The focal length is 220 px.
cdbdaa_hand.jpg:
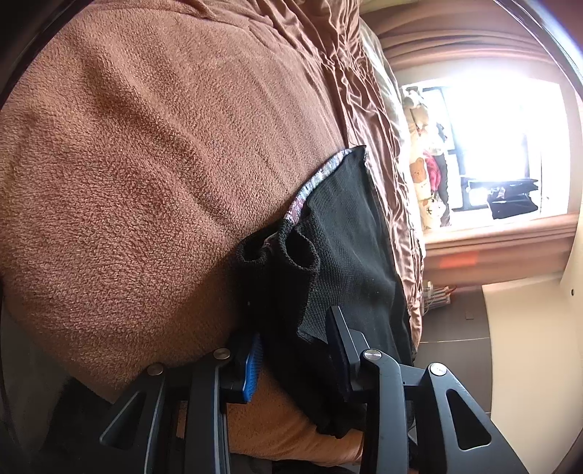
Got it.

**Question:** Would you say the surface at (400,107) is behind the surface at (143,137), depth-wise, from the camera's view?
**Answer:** yes

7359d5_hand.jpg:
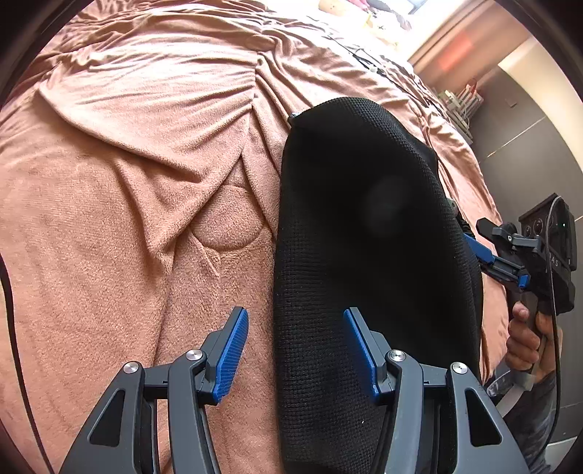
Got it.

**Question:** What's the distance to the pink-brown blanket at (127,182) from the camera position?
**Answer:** 12.1 cm

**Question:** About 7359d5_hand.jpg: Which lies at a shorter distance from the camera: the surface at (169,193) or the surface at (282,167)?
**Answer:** the surface at (169,193)

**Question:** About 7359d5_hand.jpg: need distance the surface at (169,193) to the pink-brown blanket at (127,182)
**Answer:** 3.5 cm

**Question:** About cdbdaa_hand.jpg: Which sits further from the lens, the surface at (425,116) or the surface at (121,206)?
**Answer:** the surface at (425,116)

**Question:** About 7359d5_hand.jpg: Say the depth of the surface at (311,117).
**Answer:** 14.4 cm

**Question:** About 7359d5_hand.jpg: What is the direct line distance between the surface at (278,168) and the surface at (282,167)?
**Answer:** 1.4 cm

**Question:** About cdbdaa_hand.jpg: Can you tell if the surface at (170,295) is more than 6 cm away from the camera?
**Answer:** yes

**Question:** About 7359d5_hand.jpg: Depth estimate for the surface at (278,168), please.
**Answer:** 18.2 cm

